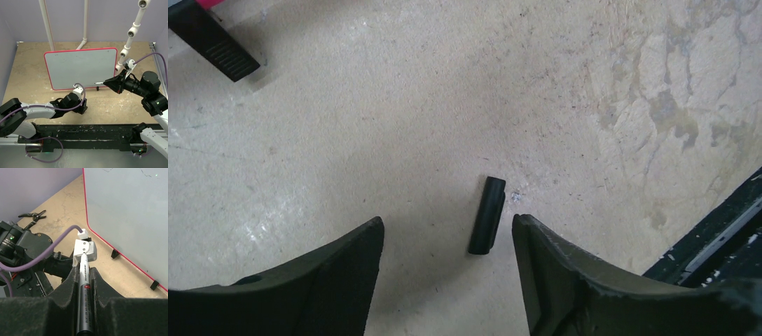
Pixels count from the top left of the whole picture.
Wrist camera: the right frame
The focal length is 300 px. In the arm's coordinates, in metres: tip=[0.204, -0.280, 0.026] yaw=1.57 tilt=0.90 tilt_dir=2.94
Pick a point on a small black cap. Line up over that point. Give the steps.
Small black cap: at (487, 216)
Spot straight below the gripper: (448, 216)
Error right in the picture ≈ 0.021 m
Error up in the picture ≈ 0.000 m
Picture right, in the arm's axes = (cos(yaw), sin(yaw)) = (cos(1.57), sin(1.57)) = (0.001, 1.000)
Picture up, in the arm's axes = (-sin(yaw), cos(yaw)) = (-1.000, 0.001)
Move = error right × picture right + error up × picture up = 0.021 × (0.001, 1.000) + 0.000 × (-1.000, 0.001) = (0.000, 0.021) m
Target = tip + move = (0.204, -0.280) + (0.000, 0.021) = (0.204, -0.259) m
Distance to move = √(0.000² + 0.021²) = 0.021 m
Already lined up (within 0.02 m)? 0.021 ≥ 0.02, so no
